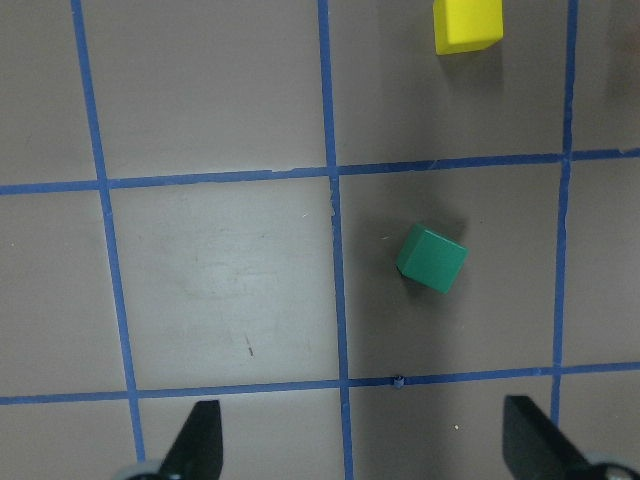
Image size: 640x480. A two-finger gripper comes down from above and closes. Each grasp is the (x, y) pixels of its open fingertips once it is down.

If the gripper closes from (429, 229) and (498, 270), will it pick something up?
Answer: No

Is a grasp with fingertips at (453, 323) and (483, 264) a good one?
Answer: No

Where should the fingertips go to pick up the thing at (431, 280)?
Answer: [[412, 287], [441, 218]]

